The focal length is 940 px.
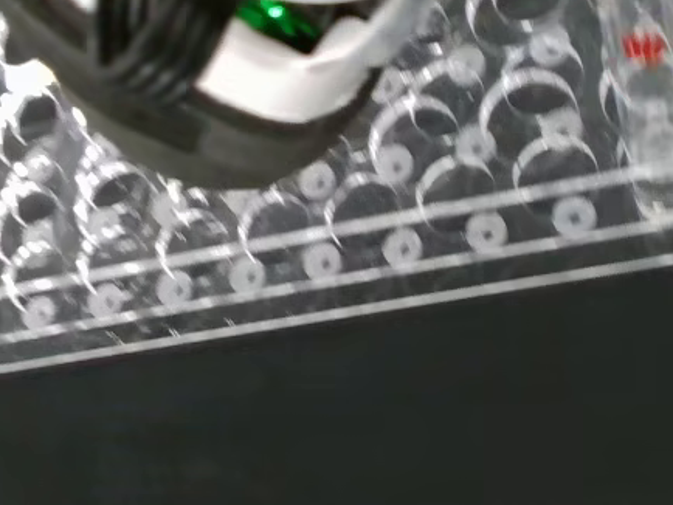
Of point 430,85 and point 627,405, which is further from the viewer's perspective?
point 430,85

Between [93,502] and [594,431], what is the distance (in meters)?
0.148

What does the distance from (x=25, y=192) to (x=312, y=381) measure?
118mm

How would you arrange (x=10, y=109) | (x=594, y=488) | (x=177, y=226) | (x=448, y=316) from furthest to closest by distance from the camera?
(x=10, y=109)
(x=177, y=226)
(x=448, y=316)
(x=594, y=488)

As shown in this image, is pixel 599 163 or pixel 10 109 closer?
pixel 599 163

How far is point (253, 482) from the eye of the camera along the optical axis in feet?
0.874

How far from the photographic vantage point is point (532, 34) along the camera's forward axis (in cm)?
26.4

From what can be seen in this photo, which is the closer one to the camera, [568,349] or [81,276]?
[568,349]

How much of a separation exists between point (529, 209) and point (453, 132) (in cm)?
3.1

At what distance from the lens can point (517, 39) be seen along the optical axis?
0.265 m

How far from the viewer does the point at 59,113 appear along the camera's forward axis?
1.048 feet

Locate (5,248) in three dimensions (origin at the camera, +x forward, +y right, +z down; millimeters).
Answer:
(310, -105, -1)

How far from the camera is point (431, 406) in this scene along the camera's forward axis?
25.2 centimetres

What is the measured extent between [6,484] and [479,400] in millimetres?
150

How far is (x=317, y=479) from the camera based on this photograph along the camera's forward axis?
0.852 ft

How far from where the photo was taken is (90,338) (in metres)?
0.297

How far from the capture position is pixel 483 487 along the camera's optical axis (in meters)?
0.242

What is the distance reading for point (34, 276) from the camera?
305 mm

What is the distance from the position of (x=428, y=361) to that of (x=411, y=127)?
0.067 m

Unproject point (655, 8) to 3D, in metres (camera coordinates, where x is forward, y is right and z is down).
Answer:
(0.252, 0.085, -0.065)

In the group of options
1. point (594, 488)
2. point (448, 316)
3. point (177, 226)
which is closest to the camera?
point (594, 488)

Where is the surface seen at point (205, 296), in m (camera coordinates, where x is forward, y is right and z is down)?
(0.285, -0.039, 0.013)

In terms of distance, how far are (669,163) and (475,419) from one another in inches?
3.27
